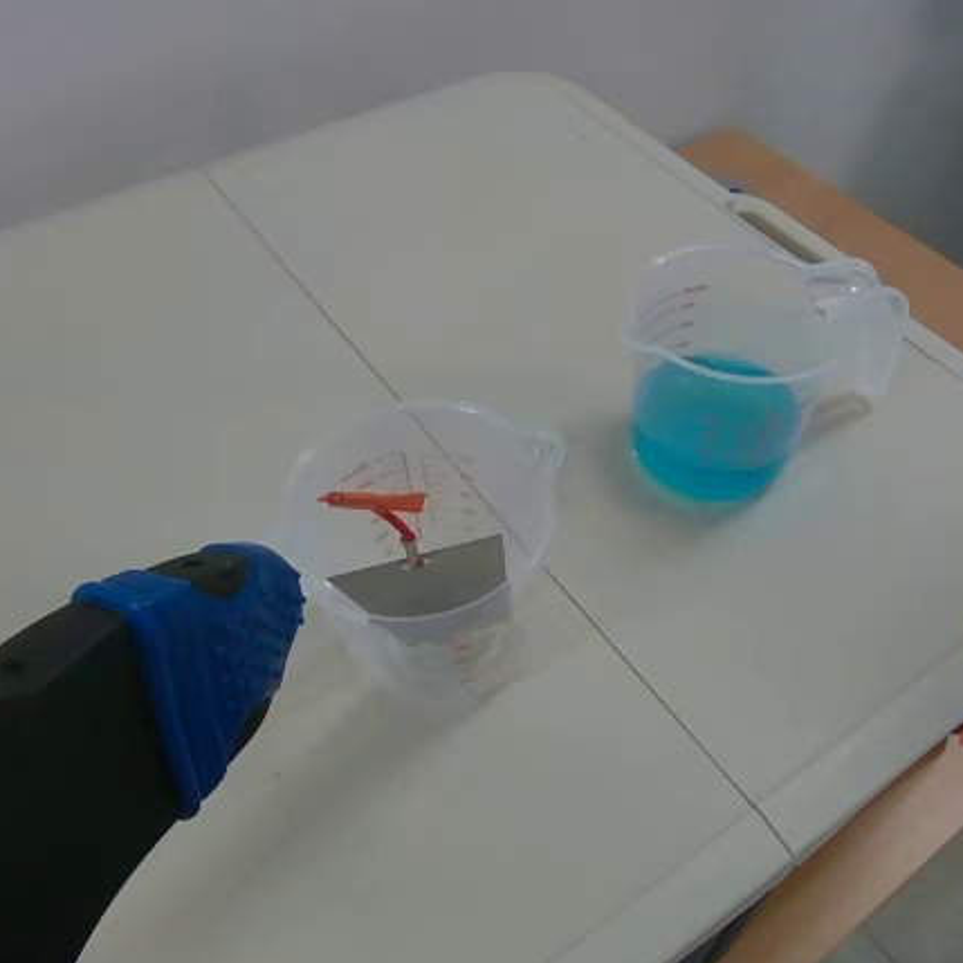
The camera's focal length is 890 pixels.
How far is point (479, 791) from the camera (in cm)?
32.5
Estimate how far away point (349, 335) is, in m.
0.474
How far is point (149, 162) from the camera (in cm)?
68.9
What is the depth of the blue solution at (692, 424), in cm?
39.7
